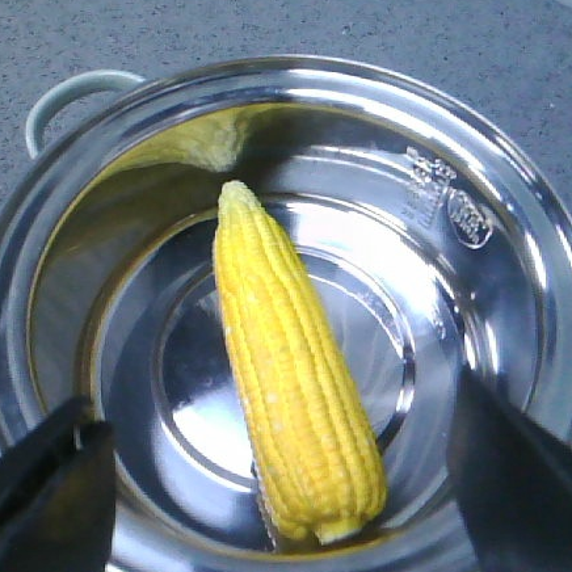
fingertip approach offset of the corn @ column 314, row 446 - 115 mm
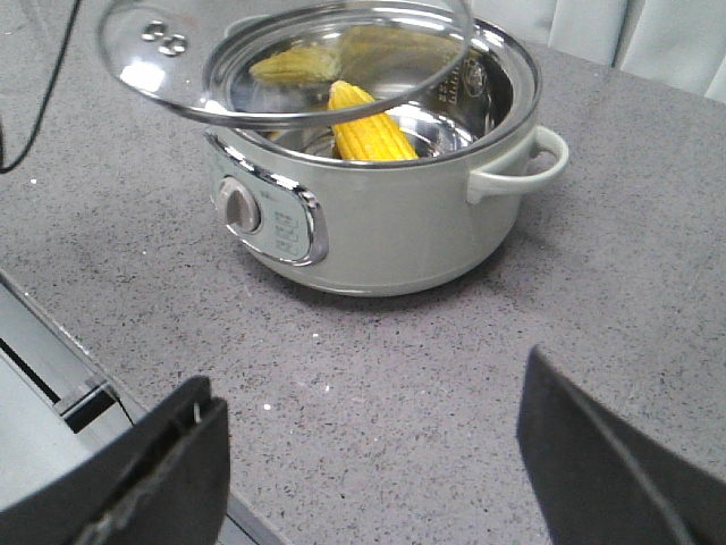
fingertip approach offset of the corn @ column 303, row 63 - 408 mm
